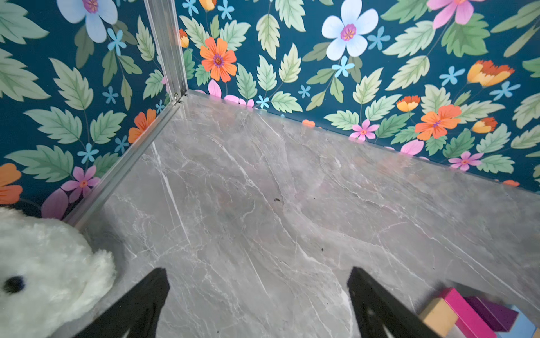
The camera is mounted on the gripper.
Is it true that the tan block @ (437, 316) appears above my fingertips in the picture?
No.

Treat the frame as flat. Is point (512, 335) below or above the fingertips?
Below.

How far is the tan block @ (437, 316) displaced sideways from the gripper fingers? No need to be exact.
24 cm to the right.

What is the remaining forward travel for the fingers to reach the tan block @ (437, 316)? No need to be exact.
Approx. 8 cm.

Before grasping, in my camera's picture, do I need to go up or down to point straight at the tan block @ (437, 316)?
Down.

